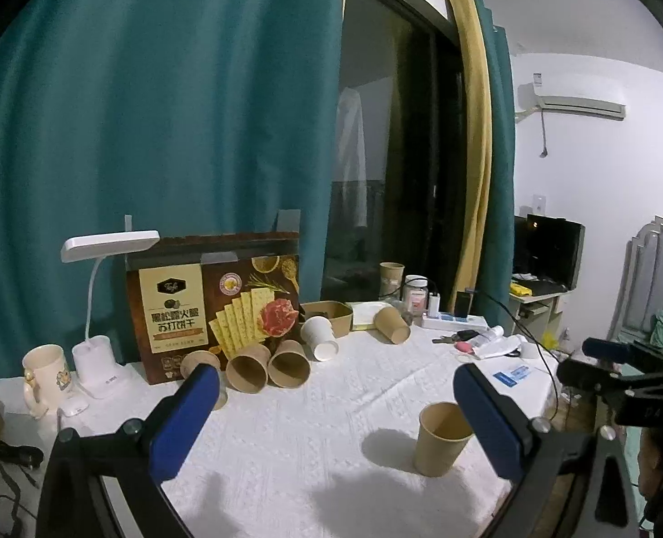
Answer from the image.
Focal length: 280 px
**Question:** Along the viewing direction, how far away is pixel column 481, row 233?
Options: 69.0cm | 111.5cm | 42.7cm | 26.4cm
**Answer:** 111.5cm

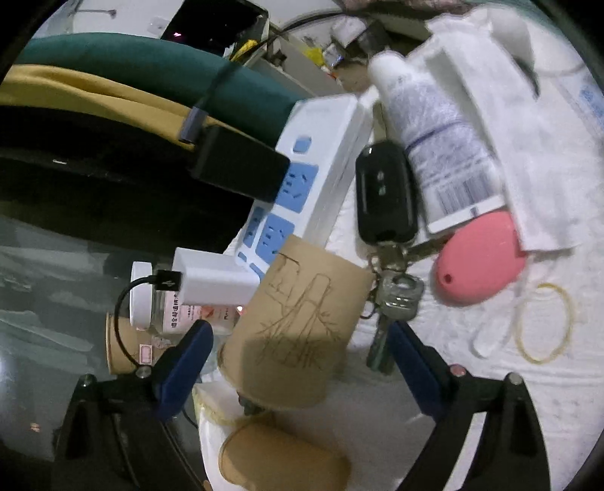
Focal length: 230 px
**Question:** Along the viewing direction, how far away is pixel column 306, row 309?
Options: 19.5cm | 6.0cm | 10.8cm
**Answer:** 10.8cm

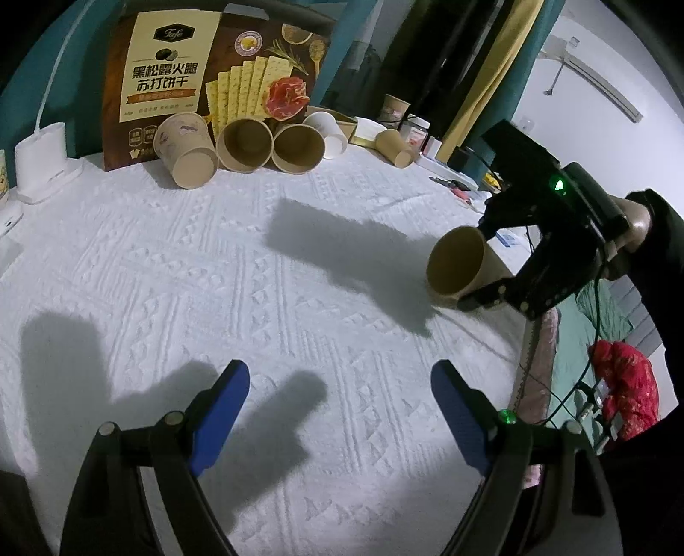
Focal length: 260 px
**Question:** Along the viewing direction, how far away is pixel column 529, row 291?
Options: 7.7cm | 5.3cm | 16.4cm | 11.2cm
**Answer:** 16.4cm

